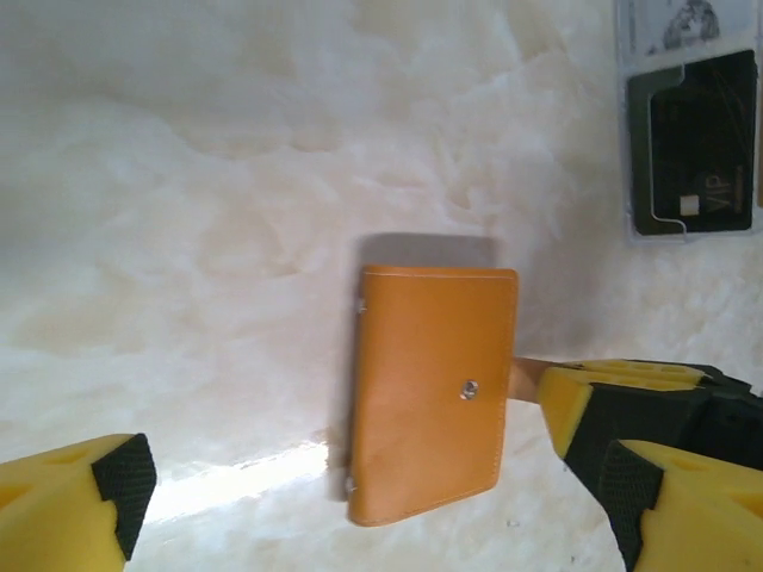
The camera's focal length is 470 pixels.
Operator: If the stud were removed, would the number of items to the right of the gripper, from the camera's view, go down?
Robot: yes
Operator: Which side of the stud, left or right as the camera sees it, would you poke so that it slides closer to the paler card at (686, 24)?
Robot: left
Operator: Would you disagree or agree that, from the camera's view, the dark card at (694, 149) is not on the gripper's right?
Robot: disagree
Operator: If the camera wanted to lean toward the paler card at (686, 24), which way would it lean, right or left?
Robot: right
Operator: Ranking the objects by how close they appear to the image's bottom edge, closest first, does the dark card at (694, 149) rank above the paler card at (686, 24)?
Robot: yes
